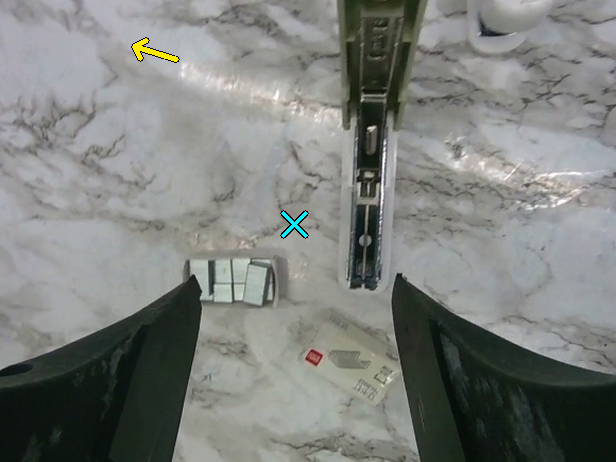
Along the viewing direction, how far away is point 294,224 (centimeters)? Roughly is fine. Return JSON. {"value_cm": 25}
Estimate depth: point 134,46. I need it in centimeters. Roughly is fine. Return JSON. {"value_cm": 25}
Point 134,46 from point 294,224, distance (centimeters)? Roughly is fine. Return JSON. {"value_cm": 14}
